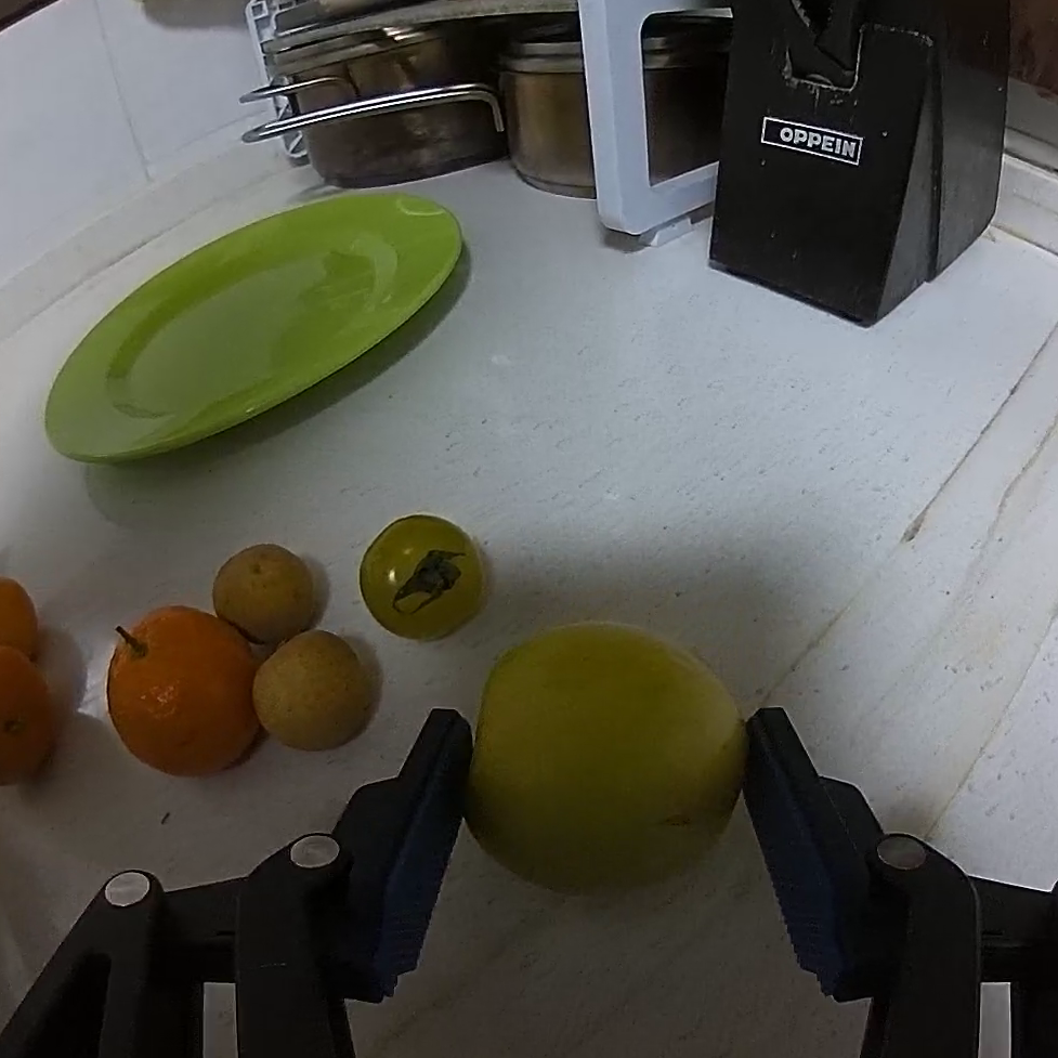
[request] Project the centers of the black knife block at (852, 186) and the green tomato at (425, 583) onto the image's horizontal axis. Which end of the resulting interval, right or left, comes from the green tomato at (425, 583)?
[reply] left
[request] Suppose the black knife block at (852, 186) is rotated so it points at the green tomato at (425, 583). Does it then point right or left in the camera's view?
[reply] left
